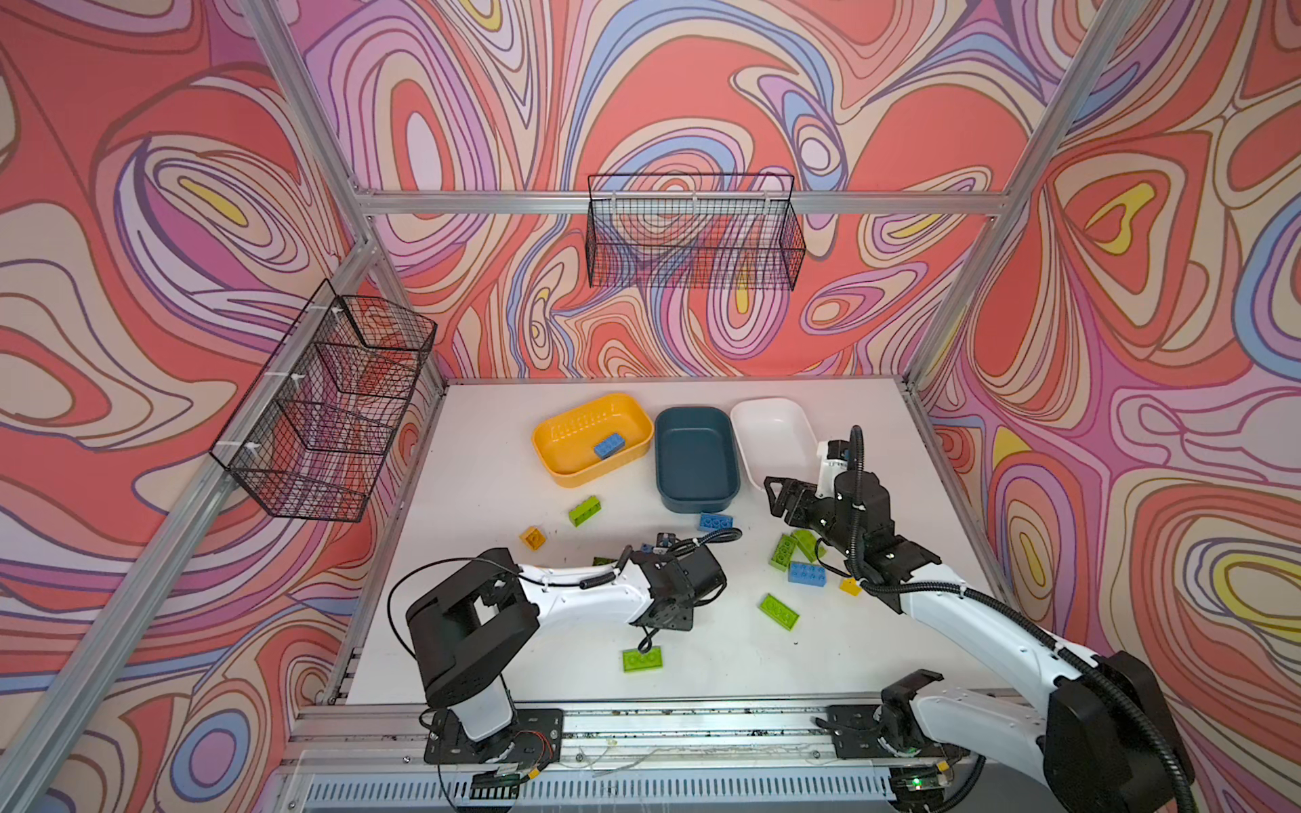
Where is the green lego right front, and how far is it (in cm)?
(785, 615), 86.3 cm
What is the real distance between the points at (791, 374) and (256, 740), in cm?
122.3
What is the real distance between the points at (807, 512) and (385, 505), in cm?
84.5
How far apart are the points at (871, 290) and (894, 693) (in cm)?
81.3
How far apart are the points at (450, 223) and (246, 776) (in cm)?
93.3
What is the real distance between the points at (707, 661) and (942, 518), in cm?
57.0
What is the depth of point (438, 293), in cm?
108.7
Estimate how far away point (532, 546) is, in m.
0.94
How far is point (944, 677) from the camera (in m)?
0.66
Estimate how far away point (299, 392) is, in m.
0.74
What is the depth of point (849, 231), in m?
1.01
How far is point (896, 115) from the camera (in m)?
0.84
